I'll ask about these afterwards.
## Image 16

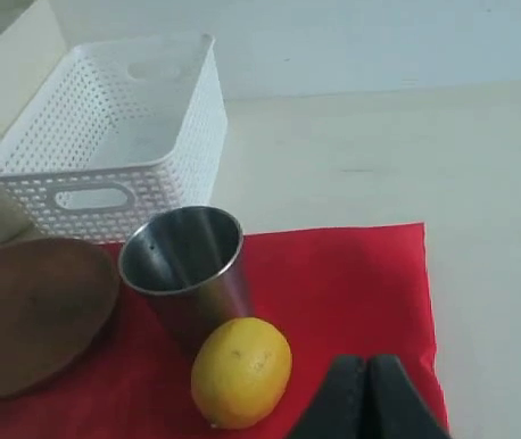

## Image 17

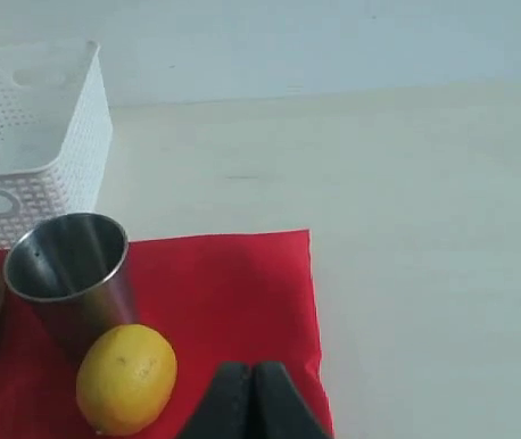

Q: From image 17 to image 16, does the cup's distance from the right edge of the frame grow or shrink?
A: shrink
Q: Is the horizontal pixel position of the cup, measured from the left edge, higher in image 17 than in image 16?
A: no
